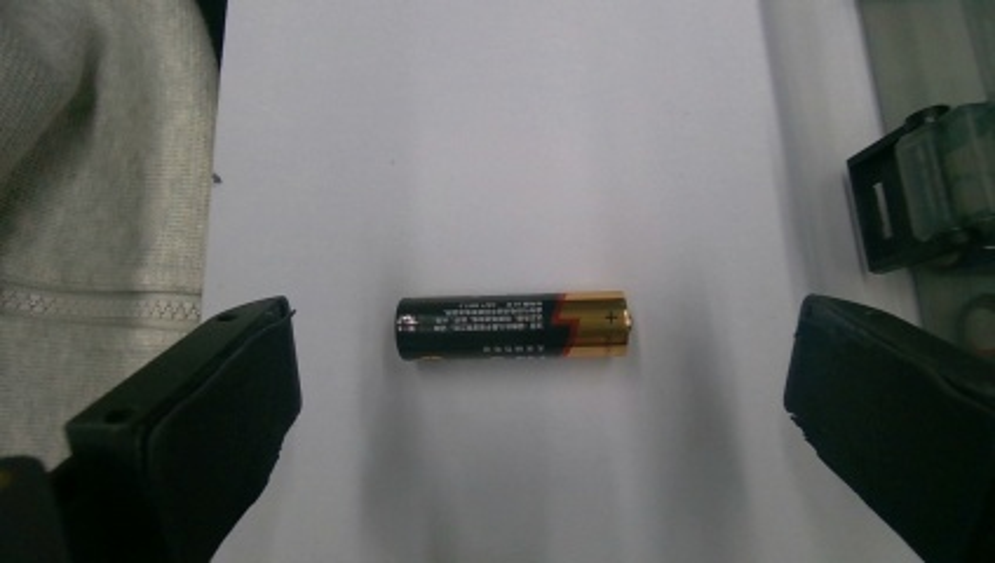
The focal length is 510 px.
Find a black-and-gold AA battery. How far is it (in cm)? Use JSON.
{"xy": [569, 324], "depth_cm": 10.6}
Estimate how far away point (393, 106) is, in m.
0.134
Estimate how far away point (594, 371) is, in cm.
11.7
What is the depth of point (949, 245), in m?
0.092
